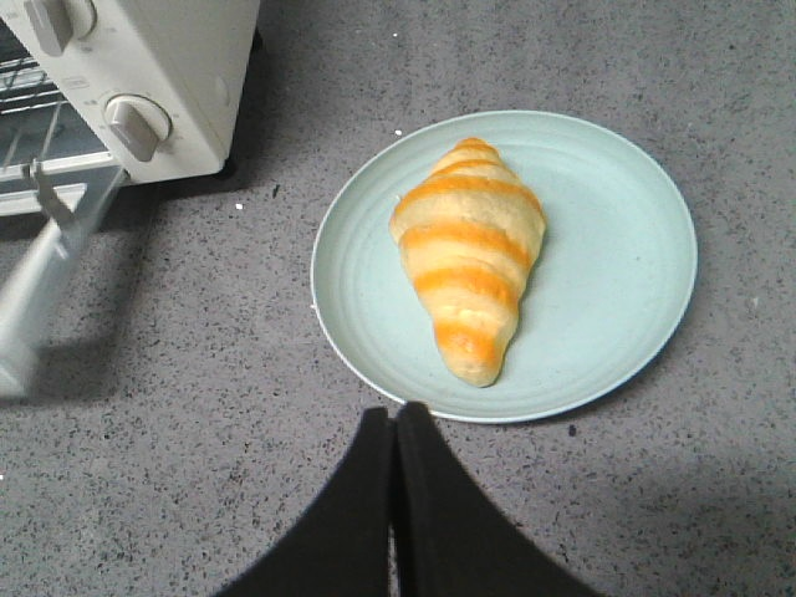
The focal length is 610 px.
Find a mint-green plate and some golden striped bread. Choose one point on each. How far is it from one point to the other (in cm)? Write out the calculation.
Mint-green plate: at (606, 297), depth ≈ 31.9 cm
Golden striped bread: at (468, 226), depth ≈ 30.8 cm
Gap across the image ≈ 8.2 cm
Depth gap = 31.9 - 30.8 = 1.1 cm
Straight-line distance = sqrt(gap across the image^2 + depth gap^2) = sqrt(8.2^2 + 1.1^2) = 8.3 cm
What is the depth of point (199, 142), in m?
0.38
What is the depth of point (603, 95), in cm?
40.4
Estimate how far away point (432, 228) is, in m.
0.31
